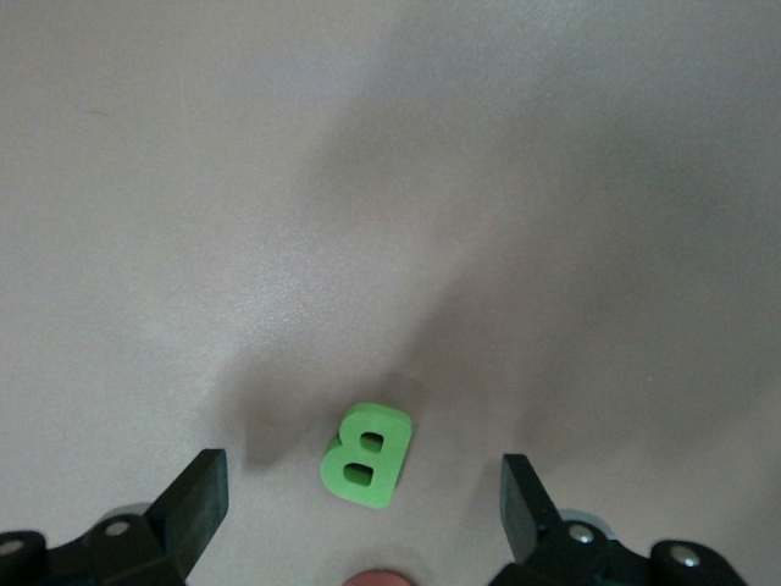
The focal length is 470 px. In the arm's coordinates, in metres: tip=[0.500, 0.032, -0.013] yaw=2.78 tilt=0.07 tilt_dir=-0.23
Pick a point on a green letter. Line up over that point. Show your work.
Green letter: at (364, 458)
Where the gripper would land: (364, 477)
Offset right in the picture ≈ 0.002 m
Offset up in the picture ≈ 0.014 m
Picture right, in the arm's axes = (cos(yaw), sin(yaw)) = (cos(2.78), sin(2.78)) = (-0.935, 0.354)
Picture up, in the arm's axes = (-sin(yaw), cos(yaw)) = (-0.354, -0.935)
Move = offset right · picture right + offset up · picture up = 0.002 · (-0.935, 0.354) + 0.014 · (-0.354, -0.935) = (-0.007, -0.012) m
Target = tip + move = (0.500, 0.032) + (-0.007, -0.012) = (0.493, 0.020) m
Length of the move = √((-0.007)² + (-0.012)²) = 0.014 m
Lined up to begin with (within 0.02 m)? 0.014 < 0.02, so yes
